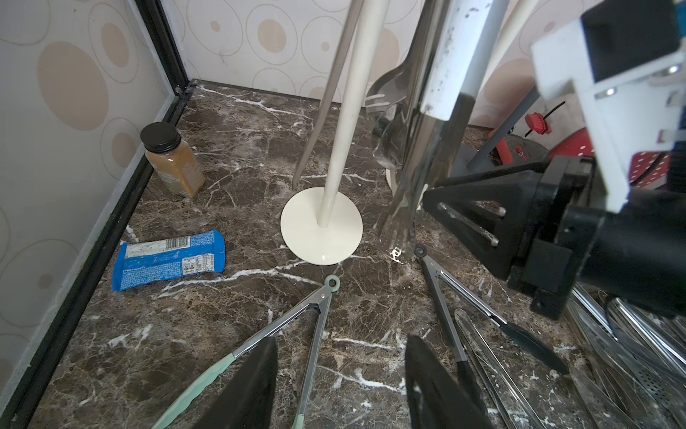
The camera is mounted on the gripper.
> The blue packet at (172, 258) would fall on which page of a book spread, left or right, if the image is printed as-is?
Left.
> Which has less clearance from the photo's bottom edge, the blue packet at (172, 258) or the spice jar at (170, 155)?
The blue packet.
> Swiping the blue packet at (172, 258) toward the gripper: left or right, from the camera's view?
Right.
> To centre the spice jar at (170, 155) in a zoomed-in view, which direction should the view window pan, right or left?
Left.
